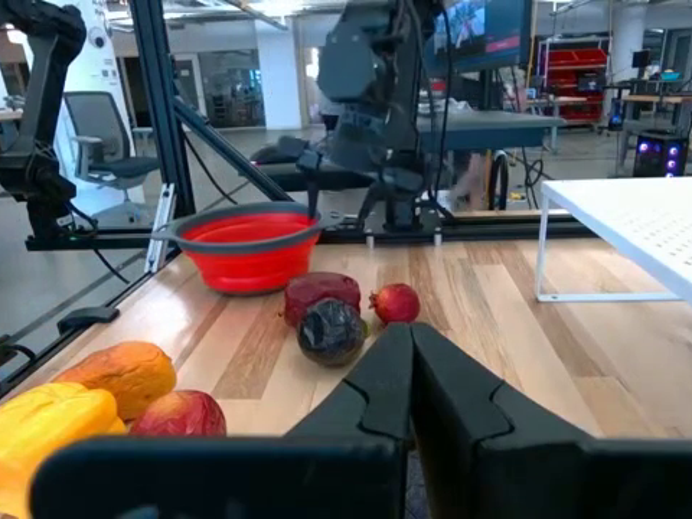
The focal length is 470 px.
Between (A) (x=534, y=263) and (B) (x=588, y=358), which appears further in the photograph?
(A) (x=534, y=263)

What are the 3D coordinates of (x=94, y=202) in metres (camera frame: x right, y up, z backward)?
(-1.829, 0.414, -3.487)

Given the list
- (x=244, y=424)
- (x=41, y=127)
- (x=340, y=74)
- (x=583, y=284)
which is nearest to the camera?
(x=244, y=424)

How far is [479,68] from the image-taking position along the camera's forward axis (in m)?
1.06

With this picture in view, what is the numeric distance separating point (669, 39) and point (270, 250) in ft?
15.23

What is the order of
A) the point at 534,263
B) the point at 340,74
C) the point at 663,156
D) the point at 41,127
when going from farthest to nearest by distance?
the point at 663,156 > the point at 41,127 > the point at 534,263 > the point at 340,74

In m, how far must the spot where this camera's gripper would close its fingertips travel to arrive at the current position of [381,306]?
0.37

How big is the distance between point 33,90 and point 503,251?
774 mm

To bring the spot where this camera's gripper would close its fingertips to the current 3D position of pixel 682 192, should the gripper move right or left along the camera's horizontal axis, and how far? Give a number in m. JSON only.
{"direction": "right", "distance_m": 0.297}

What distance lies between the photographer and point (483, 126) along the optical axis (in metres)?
1.09

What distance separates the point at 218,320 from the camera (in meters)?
0.53

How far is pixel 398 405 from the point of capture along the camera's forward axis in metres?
0.07

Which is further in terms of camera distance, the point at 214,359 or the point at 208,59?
the point at 208,59

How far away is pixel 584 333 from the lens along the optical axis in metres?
0.46

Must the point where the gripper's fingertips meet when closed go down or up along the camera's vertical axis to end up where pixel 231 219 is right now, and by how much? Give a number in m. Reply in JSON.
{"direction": "up", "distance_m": 0.075}

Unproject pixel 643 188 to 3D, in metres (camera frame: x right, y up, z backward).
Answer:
(0.292, 0.070, -0.447)

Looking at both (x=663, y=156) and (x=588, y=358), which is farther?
(x=663, y=156)

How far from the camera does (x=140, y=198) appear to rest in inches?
135.27

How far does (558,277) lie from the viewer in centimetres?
58.7

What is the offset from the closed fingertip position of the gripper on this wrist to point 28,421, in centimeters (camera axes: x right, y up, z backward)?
(-20.1, -7.6, -17.1)

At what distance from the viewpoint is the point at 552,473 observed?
1.57 inches

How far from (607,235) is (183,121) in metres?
0.61

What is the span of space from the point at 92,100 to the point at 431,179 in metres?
3.35

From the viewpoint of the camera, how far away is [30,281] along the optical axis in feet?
9.58

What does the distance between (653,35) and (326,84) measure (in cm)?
456.7

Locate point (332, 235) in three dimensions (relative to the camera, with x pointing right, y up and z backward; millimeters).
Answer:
(-21, 38, -760)

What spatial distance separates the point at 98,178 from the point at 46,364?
3.29 meters
